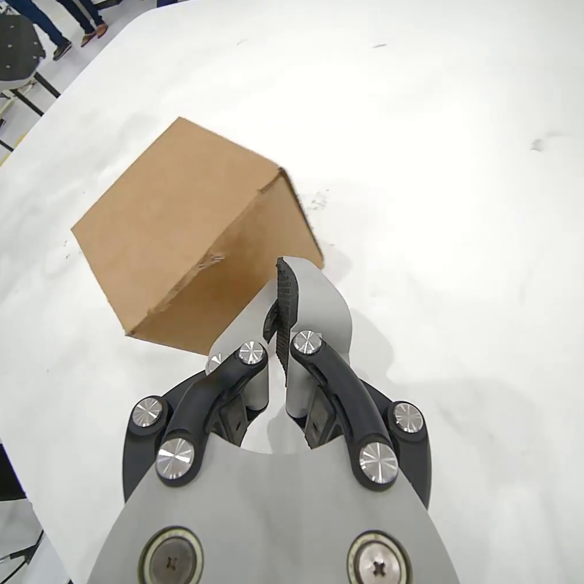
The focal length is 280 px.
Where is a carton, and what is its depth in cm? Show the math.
Pixel: (176, 228)
Opposite edges: (107, 300), (282, 169)
Apparent size = sqrt((282 - 107)**2 + (300 - 169)**2) = 219 px
Actual size ~ 8.6 cm
Depth = focal length * actual size / apparent size = 280 * 8.6 / 219 = 11.0 cm
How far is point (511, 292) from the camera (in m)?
0.13
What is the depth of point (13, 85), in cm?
19.1
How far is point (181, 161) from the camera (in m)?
0.13
